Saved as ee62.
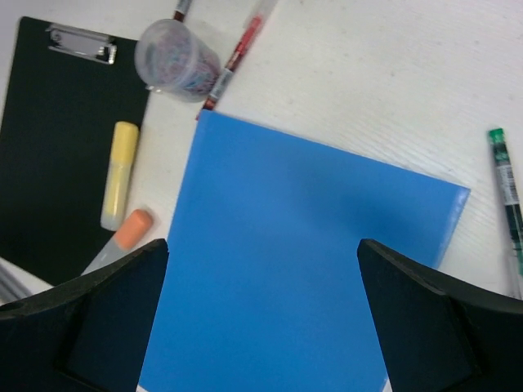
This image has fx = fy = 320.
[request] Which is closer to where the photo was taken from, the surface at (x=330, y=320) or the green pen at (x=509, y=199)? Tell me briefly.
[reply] The green pen at (x=509, y=199).
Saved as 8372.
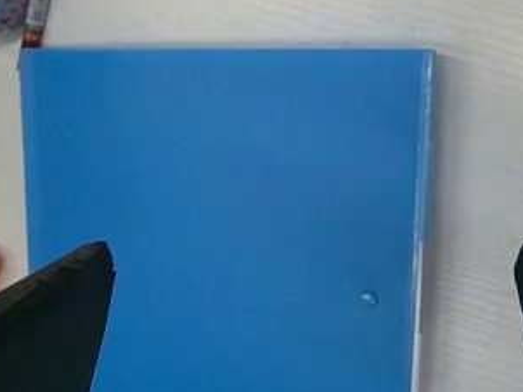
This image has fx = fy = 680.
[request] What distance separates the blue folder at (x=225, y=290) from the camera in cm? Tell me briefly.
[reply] That's 35.6 cm.
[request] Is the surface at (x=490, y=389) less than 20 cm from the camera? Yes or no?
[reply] no
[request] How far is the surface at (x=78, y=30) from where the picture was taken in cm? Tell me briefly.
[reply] About 39.1 cm.
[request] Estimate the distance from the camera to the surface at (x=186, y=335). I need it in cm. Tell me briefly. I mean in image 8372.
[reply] Close to 37.3 cm.
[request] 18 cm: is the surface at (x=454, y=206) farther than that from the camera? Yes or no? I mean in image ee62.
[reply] yes
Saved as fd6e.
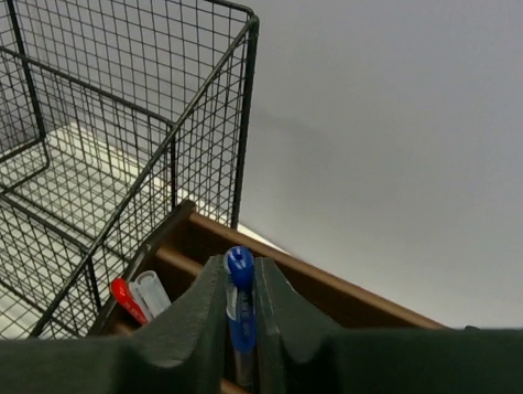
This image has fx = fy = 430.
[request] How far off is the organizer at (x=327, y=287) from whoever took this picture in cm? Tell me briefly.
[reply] Maybe 24.5 cm.
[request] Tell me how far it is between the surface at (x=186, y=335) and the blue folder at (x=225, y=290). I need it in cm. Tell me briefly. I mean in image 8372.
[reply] roughly 3.8 cm
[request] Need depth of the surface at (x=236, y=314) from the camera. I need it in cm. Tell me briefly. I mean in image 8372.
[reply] Maybe 35.5 cm.
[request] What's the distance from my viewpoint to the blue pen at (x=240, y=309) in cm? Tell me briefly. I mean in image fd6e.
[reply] 13.8 cm from the camera.
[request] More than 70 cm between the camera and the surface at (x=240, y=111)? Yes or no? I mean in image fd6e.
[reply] no
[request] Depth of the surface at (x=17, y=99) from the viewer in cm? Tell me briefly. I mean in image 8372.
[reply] Maybe 41.7 cm.
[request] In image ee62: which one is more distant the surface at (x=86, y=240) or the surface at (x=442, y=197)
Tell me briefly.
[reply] The surface at (x=86, y=240) sits farther back.
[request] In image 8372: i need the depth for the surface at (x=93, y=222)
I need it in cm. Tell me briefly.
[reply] About 39.5 cm.
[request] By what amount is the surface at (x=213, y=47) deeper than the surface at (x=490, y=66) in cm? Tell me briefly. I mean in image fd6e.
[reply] Roughly 10.1 cm.
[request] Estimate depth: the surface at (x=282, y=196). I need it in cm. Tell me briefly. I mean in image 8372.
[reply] Close to 33.3 cm.
